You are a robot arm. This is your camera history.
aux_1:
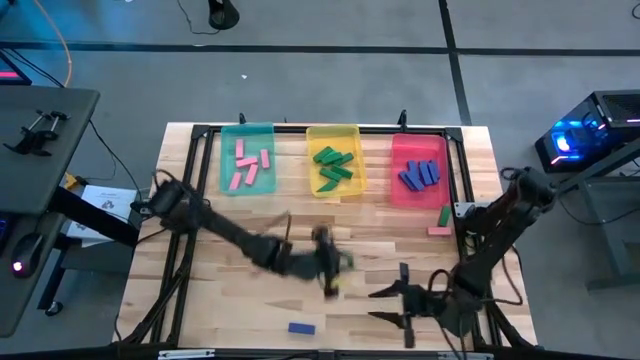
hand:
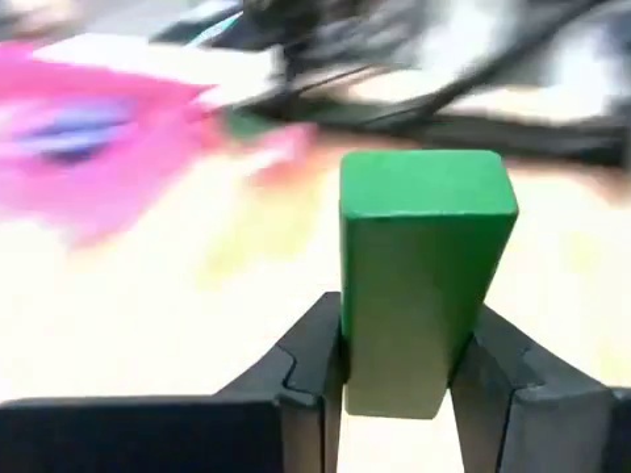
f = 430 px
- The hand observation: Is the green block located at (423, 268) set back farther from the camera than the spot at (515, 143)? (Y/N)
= N
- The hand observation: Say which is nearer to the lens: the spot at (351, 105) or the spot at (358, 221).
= spot at (358, 221)
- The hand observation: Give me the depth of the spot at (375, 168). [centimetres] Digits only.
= 6.1
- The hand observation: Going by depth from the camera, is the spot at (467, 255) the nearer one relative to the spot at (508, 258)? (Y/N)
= Y
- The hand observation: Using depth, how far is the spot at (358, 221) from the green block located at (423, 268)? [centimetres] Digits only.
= 1.4
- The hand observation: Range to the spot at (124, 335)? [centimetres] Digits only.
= 28.7
